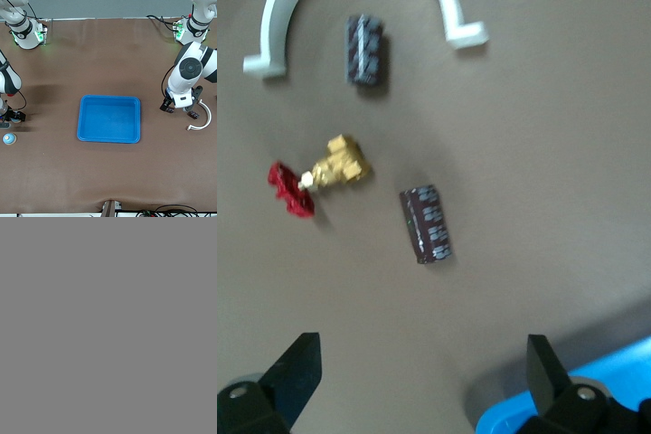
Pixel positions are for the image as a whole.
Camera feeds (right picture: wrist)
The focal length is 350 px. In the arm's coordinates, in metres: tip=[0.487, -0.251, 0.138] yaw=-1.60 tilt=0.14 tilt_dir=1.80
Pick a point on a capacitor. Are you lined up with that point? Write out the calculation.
Capacitor: pixel (428, 224)
Spot straight below the gripper: (456, 270)
Gap right in the picture ≈ -0.019 m
Gap up in the picture ≈ 0.044 m
Picture right, in the arm's axes = (cos(yaw), sin(yaw)) = (cos(-1.60), sin(-1.60)) = (-0.029, -1.000)
Picture up, in the arm's axes = (-sin(yaw), cos(yaw)) = (1.000, -0.029)
Move = gap right × picture right + gap up × picture up = -0.019 × (-0.029, -1.000) + 0.044 × (1.000, -0.029) = (0.045, 0.018) m
Goal = tip + move = (0.487, -0.251) + (0.045, 0.018) = (0.532, -0.233) m
Length of the move = √(0.045² + 0.018²) = 0.048 m
Lined up (within 0.02 m)? 0.048 ≥ 0.02, so no
